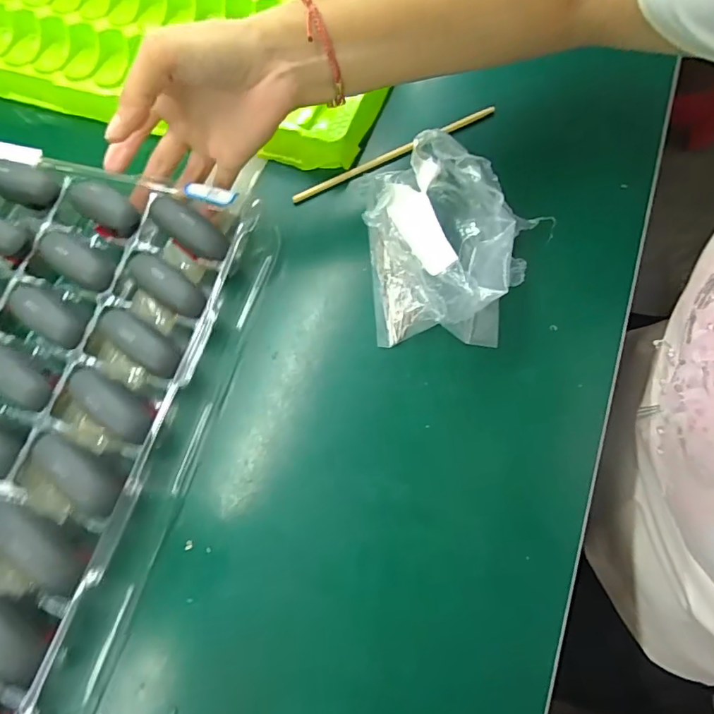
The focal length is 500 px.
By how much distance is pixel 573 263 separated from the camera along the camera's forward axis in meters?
0.381

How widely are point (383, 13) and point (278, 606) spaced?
359 mm

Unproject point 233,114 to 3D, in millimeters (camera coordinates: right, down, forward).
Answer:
(-79, -155, 317)

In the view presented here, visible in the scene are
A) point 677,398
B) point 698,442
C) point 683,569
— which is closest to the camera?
point 698,442

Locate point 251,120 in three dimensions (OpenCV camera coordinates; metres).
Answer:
(-0.068, -0.151, 0.318)

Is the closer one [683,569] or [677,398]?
[677,398]

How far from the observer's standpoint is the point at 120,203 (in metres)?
0.347

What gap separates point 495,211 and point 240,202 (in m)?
0.180

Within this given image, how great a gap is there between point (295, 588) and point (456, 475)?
11.8 centimetres

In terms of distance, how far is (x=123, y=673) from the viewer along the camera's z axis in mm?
277

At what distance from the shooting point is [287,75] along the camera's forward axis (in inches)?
11.80

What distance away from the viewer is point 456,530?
0.987ft

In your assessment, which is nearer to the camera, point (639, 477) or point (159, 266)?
point (159, 266)

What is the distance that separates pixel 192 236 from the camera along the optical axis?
0.340 m

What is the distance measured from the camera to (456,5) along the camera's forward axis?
30.9 cm

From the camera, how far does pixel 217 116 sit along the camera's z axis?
32.2cm

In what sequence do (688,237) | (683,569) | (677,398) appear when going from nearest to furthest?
1. (677,398)
2. (683,569)
3. (688,237)

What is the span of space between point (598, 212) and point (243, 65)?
0.932ft

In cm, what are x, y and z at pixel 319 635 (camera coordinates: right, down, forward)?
(-2.2, 16.0, 28.5)

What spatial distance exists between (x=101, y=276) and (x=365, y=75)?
0.219m

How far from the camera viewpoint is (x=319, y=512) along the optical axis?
30.8 cm

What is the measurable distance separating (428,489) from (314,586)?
8.9 cm

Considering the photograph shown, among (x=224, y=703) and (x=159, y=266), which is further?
(x=159, y=266)
